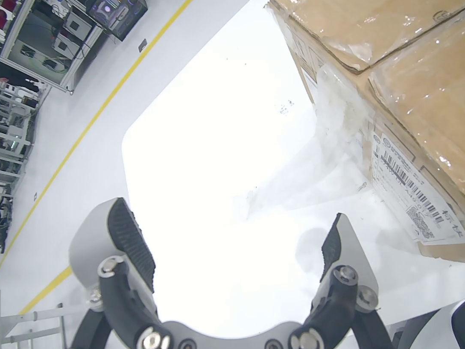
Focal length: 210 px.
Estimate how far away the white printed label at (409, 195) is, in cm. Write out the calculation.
Real size ~ 8.2 cm
Endpoints: (372, 146), (447, 244)
Size in pixels = sqrt((447 - 372)**2 + (244 - 146)**2) = 123 px
Distance from the camera = focal length * real size / size in pixels = 210 * 8.2 / 123 = 14.0 cm
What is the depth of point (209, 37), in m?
1.389
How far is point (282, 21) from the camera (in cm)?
16.1
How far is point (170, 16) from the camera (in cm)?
171.7
